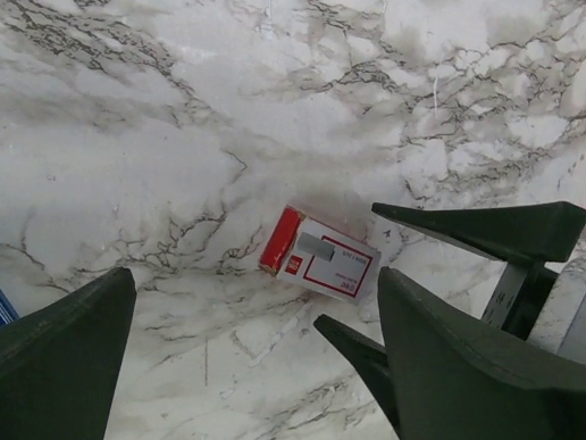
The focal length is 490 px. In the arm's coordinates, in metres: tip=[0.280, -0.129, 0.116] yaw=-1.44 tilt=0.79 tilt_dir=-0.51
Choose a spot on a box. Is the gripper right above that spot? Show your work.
Box: pixel (311, 256)
Going straight down, the gripper lands at: (148, 206)
Offset right in the picture ≈ 0.085 m
Offset up in the picture ≈ -0.036 m
Picture right, in the arm's axes = (cos(yaw), sin(yaw)) = (cos(-1.44), sin(-1.44)) = (0.130, -0.991)
Picture up, in the arm's axes = (-sin(yaw), cos(yaw)) = (0.991, 0.130)
Move = offset right × picture right + offset up × picture up = 0.085 × (0.130, -0.991) + (-0.036) × (0.991, 0.130) = (-0.025, -0.089) m
Goal = tip + move = (0.280, -0.129) + (-0.025, -0.089) = (0.255, -0.218) m
Distance to move = √((-0.025)² + (-0.089)²) = 0.092 m
Lined up (within 0.02 m)? 0.092 ≥ 0.02, so no
